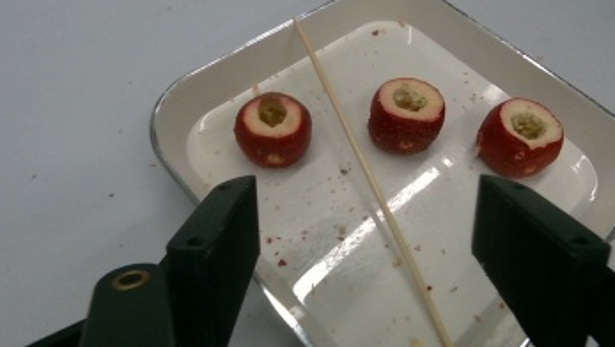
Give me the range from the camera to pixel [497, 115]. Roughly 14.5 centimeters.
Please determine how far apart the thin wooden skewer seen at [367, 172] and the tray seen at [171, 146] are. roughly 7.6 centimeters
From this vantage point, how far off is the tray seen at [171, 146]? Its depth is about 14.7 centimeters.
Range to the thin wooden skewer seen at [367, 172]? Estimated at 15.2 centimeters.
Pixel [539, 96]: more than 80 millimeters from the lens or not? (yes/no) Yes.
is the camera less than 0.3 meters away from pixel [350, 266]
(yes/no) Yes.
